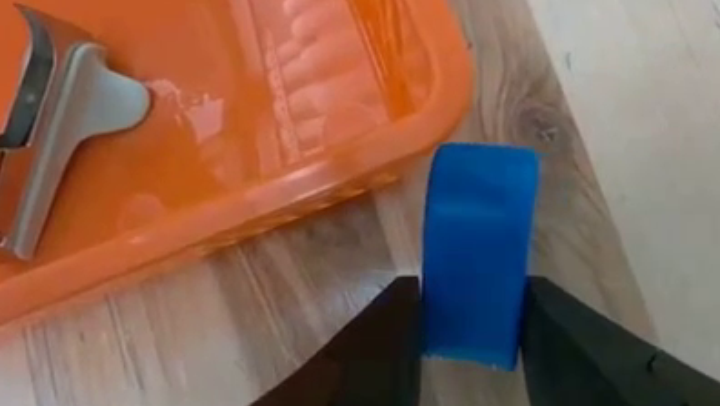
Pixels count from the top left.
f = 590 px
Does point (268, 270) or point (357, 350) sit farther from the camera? Point (268, 270).
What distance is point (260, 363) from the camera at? 0.125 m.
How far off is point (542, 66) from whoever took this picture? 0.118 m.
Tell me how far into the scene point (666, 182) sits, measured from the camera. 0.108 m.
